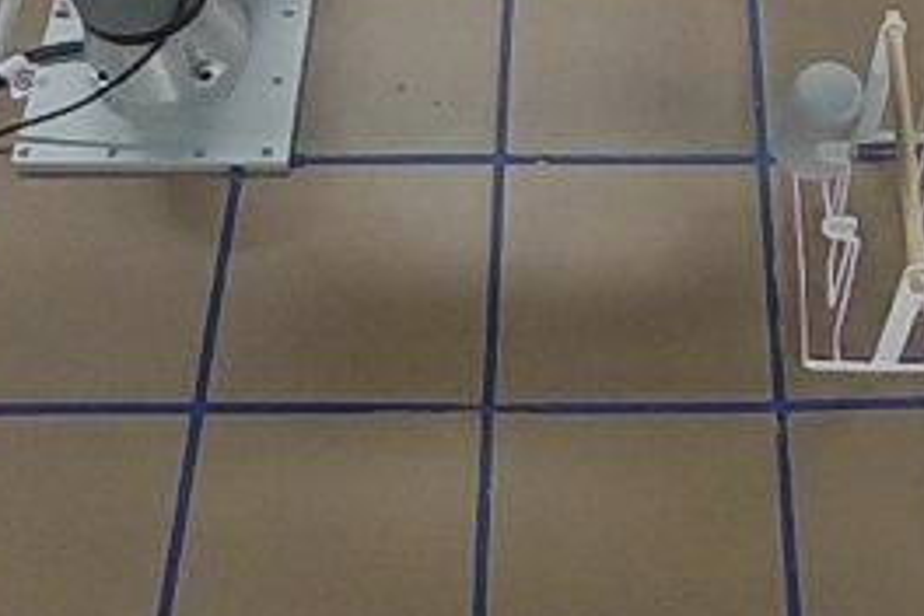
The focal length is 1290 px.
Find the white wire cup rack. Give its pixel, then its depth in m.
(876, 253), 1.127 m
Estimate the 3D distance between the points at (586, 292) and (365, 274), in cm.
19.2
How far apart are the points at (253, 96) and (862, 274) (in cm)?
58.0
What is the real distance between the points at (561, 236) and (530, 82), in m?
0.170
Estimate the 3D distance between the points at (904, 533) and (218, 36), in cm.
73.2
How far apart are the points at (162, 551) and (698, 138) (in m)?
0.573
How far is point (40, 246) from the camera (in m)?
1.138
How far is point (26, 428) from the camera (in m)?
1.054
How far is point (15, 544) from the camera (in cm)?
100.7
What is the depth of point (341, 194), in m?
1.163
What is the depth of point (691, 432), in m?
1.051
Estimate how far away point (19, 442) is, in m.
1.050
